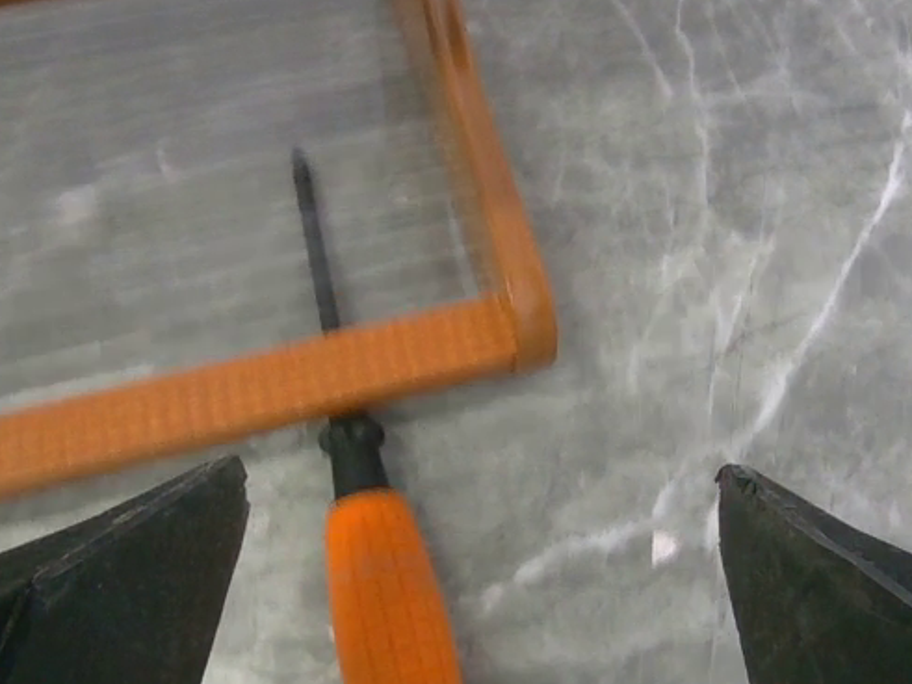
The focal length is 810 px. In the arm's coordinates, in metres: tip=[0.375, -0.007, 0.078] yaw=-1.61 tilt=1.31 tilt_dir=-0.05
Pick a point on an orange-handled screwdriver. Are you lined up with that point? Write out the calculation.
Orange-handled screwdriver: at (385, 599)
Spot straight below the gripper: (480, 566)
Offset right in the image ≈ -0.022 m
Offset up in the image ≈ -0.013 m
Image right, in the arm's axes = (cos(yaw), sin(yaw)) = (cos(-1.61), sin(-1.61)) = (-0.039, -0.999)
Image up, in the arm's axes = (-sin(yaw), cos(yaw)) = (0.999, -0.039)
Move = offset right * image right + offset up * image up = -0.022 * (-0.039, -0.999) + (-0.013) * (0.999, -0.039) = (-0.012, 0.022) m
Goal = tip + move = (0.375, -0.007) + (-0.012, 0.022) = (0.363, 0.015) m
Length of the move = sqrt((-0.012)^2 + 0.022^2) = 0.025 m
Lined up (within 0.02 m)? 0.025 >= 0.02, so no
